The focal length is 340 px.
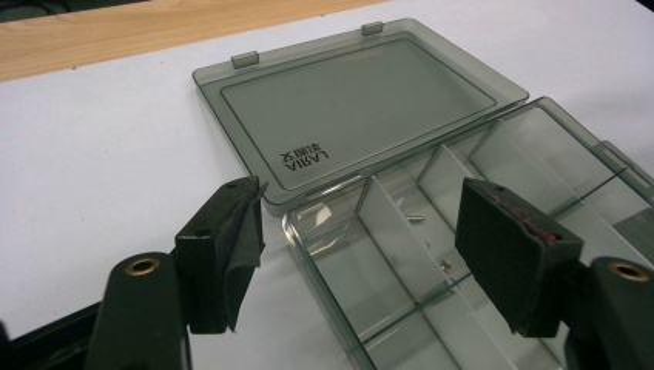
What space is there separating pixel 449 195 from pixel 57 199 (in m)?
0.220

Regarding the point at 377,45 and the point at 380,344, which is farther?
the point at 377,45

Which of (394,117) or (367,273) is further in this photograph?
(394,117)

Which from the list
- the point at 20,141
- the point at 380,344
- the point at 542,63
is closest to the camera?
the point at 380,344

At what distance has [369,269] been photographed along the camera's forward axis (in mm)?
186

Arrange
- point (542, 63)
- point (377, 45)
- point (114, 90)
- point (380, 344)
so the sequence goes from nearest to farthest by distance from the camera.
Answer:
point (380, 344), point (114, 90), point (377, 45), point (542, 63)

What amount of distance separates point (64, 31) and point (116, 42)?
1.67 inches

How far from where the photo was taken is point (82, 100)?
21.8 centimetres

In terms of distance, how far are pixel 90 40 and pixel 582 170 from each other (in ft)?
1.250

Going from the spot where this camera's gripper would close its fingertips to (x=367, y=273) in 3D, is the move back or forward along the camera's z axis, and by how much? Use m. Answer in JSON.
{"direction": "forward", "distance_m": 0.071}

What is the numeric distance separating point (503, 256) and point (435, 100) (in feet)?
0.705

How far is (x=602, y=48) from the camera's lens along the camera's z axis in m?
0.349

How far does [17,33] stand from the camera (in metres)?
0.266

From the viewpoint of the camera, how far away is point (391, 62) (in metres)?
0.277

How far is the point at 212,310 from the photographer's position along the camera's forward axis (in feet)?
0.217

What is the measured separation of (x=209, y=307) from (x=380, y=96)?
22.0cm

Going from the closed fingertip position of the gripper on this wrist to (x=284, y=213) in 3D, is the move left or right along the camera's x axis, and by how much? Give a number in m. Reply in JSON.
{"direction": "left", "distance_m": 0.031}

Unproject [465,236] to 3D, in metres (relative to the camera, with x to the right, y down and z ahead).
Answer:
(0.034, 0.013, 0.084)

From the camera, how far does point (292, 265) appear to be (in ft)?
0.596

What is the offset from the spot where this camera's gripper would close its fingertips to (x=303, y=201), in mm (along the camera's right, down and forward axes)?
(-22, 0, 52)

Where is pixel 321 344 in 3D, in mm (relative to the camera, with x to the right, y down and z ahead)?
(-3, 78, 163)

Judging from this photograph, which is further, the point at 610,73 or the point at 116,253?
the point at 610,73

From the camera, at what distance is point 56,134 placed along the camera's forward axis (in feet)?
0.664

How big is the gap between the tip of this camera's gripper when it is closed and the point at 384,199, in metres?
0.057

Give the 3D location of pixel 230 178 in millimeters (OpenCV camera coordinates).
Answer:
(-59, -5, 204)

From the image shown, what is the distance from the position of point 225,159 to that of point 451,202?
0.460 ft

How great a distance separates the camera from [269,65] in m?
0.254
